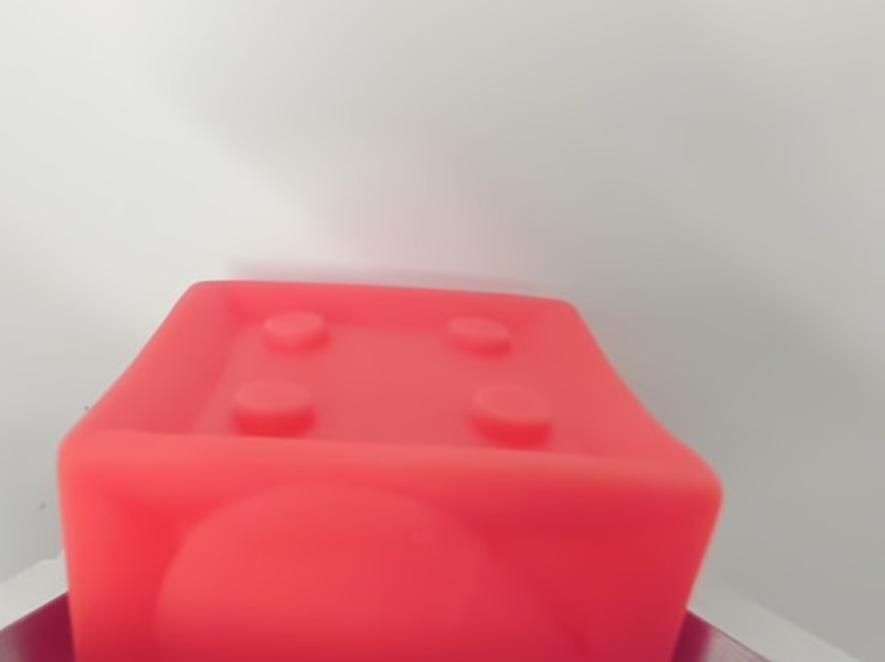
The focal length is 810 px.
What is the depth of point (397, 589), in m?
0.072
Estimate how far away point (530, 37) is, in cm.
11.8
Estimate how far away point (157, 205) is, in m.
0.125
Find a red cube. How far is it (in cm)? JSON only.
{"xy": [332, 483], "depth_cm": 6.8}
